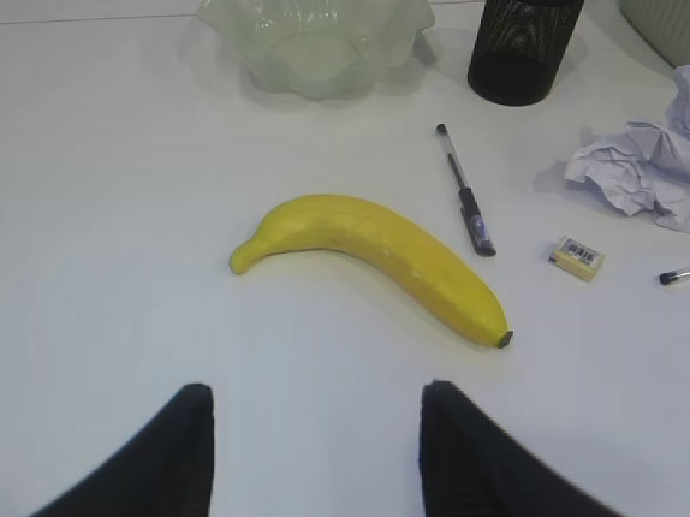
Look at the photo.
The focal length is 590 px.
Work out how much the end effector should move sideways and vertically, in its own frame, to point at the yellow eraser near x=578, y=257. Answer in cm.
Right: 19.2 cm / down: 7.3 cm
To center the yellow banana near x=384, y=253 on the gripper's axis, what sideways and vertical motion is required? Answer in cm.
Right: 5.0 cm / down: 6.3 cm
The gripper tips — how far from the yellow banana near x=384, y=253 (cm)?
29.5 cm
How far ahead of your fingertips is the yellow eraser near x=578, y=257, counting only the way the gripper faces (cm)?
30.2 cm
